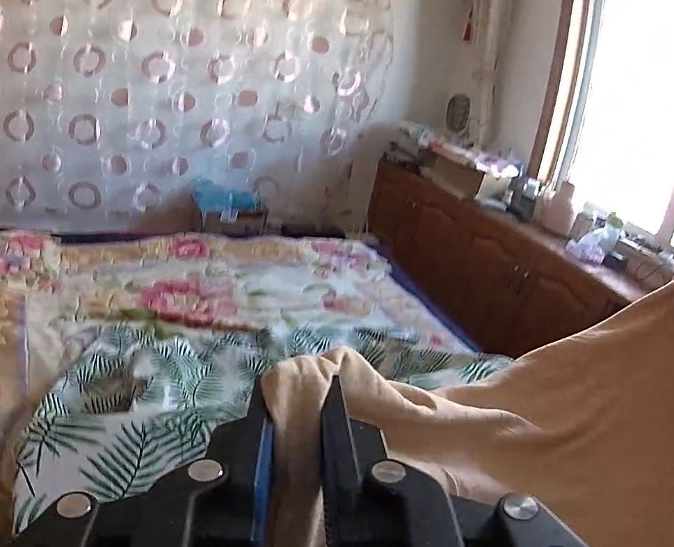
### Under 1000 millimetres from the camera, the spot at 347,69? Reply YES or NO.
NO

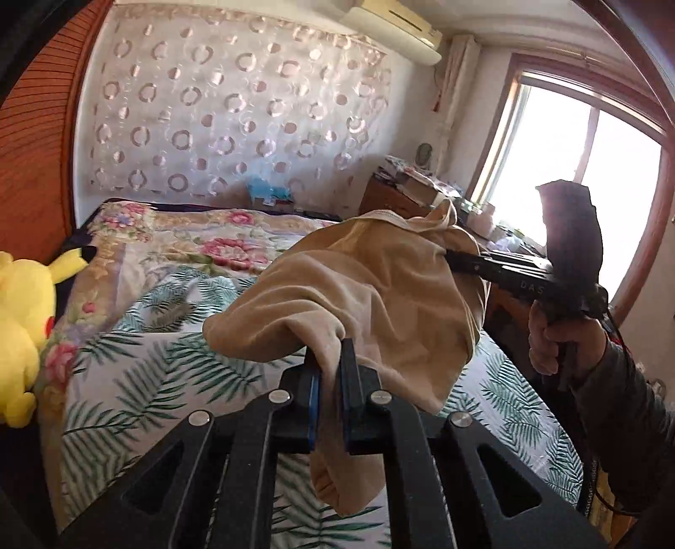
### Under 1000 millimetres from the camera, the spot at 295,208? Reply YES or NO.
NO

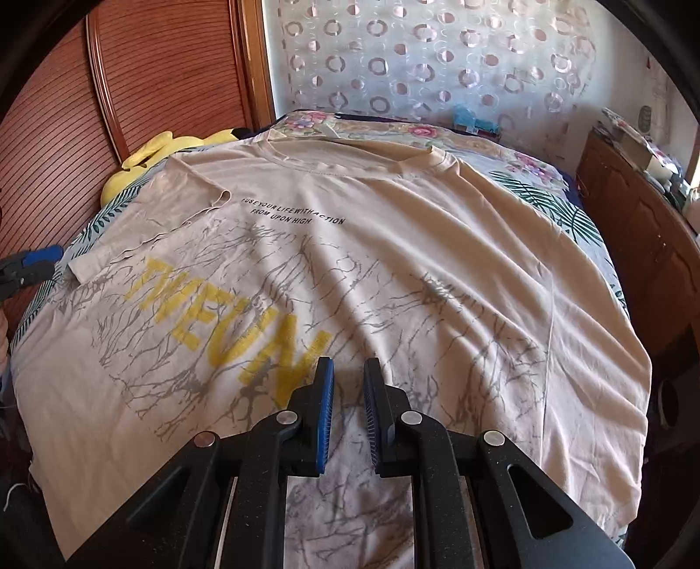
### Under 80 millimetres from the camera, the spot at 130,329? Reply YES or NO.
NO

